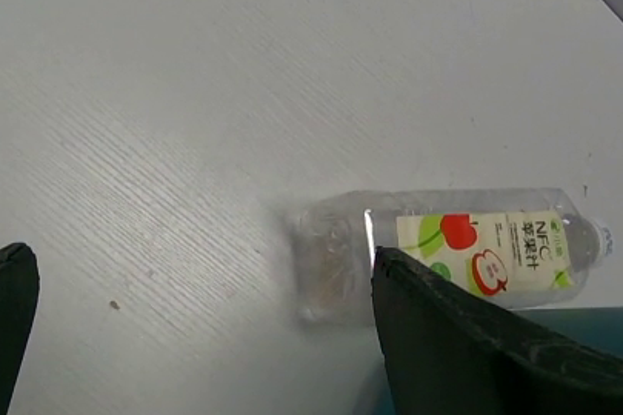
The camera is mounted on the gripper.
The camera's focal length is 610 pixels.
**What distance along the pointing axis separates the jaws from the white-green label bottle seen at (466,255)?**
11.9 cm

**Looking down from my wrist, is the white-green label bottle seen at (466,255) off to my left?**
no

